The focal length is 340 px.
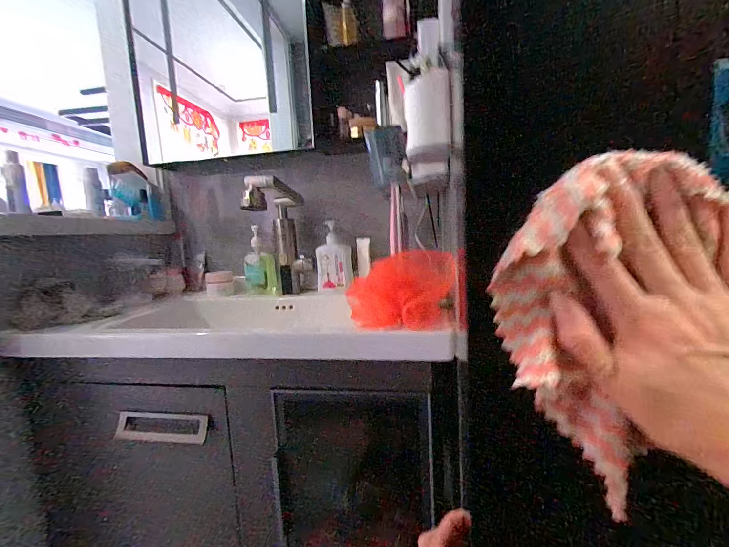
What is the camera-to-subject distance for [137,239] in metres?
0.895

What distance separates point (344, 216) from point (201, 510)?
765 mm

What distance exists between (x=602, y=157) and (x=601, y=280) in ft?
0.233

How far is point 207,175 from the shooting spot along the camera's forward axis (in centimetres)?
128.8

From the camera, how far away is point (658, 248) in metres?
0.189

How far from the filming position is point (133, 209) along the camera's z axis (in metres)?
1.124

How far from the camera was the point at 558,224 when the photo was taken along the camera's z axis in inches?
7.59

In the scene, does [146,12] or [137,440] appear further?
[146,12]

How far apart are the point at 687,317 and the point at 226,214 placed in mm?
1406

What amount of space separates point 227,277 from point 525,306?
37.96 inches

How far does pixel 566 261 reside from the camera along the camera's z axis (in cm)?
20.7

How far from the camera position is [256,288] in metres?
1.000

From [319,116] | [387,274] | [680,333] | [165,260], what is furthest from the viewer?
[165,260]

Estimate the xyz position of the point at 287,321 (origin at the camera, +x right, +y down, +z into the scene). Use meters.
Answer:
(-0.212, 0.132, 0.941)

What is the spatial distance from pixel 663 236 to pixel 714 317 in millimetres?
48

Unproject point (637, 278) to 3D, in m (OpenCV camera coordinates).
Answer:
(0.154, 0.003, 0.193)

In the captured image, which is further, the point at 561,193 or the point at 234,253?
the point at 234,253

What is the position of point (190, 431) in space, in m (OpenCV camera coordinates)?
(-0.345, 0.313, 0.678)

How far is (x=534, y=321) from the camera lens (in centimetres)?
21.7

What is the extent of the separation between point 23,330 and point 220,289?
46.0 cm

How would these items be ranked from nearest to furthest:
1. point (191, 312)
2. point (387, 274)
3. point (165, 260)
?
point (387, 274)
point (165, 260)
point (191, 312)

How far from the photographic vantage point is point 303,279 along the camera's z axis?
1.015 m

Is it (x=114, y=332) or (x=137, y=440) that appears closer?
(x=137, y=440)
